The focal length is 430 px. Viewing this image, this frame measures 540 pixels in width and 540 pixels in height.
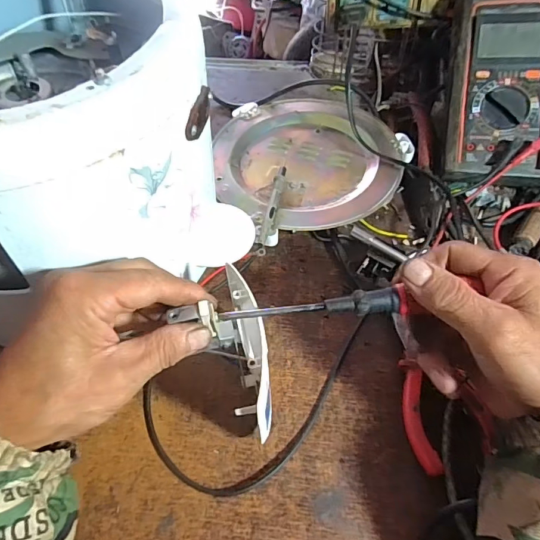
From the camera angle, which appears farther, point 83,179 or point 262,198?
point 262,198

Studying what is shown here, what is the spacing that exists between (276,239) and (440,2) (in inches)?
12.85

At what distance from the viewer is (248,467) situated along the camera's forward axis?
12.01 inches

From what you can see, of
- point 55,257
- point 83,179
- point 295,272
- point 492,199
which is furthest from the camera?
point 492,199

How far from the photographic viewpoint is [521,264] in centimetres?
25.7

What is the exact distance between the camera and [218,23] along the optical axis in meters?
2.058

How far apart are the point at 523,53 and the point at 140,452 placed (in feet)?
1.668

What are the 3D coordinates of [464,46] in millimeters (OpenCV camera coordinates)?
(195, -226, 434)

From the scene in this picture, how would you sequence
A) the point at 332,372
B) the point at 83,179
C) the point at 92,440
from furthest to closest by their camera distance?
the point at 332,372
the point at 92,440
the point at 83,179

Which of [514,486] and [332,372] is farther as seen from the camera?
[332,372]

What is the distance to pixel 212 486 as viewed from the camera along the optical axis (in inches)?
11.66

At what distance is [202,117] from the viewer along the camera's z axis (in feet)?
0.936

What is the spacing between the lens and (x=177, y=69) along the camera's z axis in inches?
10.03

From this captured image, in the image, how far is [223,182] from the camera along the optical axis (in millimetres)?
452

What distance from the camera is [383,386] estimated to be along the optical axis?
1.128 ft

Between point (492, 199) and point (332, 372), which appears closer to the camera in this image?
point (332, 372)

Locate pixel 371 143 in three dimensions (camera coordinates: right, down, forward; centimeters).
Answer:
(11.1, -14.0, 47.5)

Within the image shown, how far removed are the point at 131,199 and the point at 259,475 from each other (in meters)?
0.207

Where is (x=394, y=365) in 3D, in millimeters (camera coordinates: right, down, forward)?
(100, 77, 351)

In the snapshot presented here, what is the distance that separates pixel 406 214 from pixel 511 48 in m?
0.196

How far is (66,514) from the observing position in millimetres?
231

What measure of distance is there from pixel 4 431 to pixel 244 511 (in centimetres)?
16.2

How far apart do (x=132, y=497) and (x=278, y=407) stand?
0.118 metres
